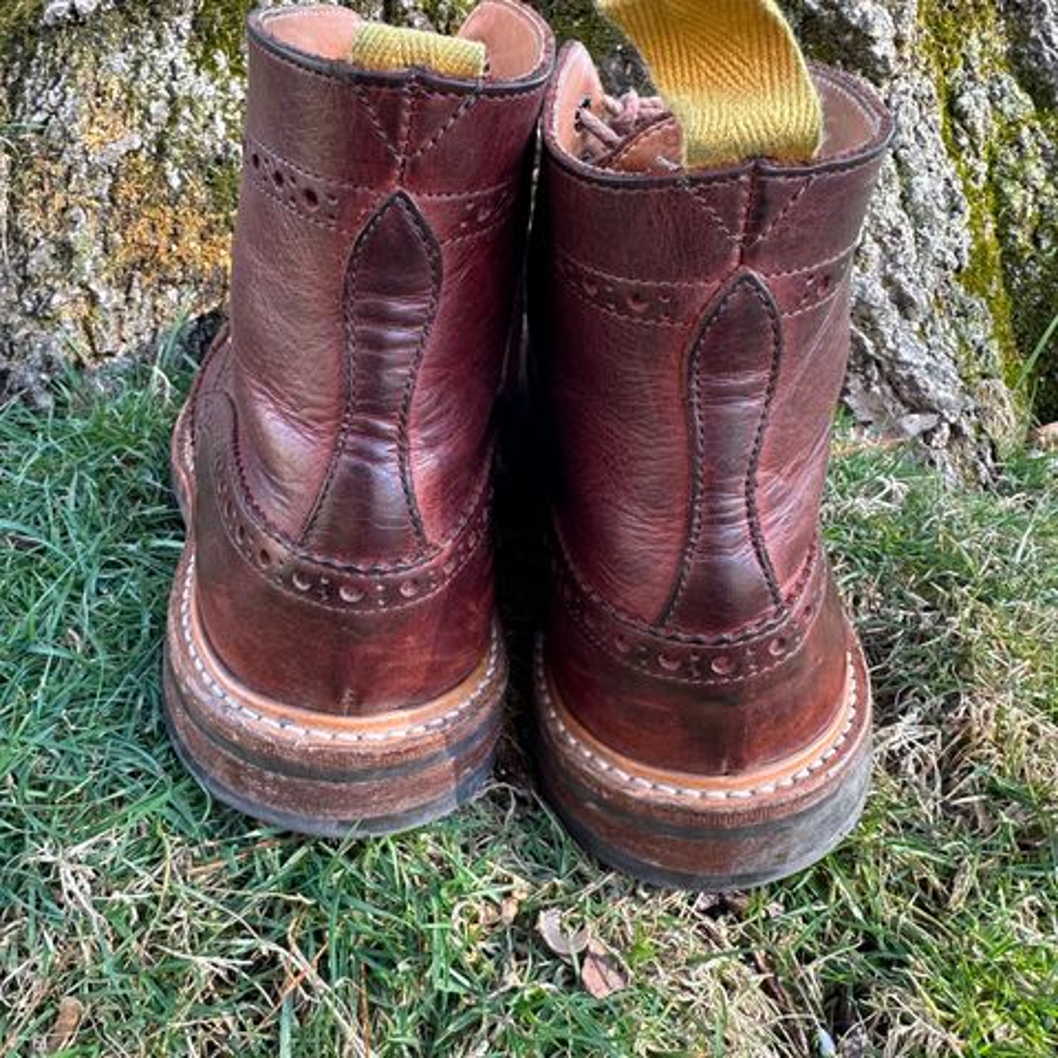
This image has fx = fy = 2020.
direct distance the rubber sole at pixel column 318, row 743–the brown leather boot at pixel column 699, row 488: 0.108 metres
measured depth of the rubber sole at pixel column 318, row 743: 0.477 metres
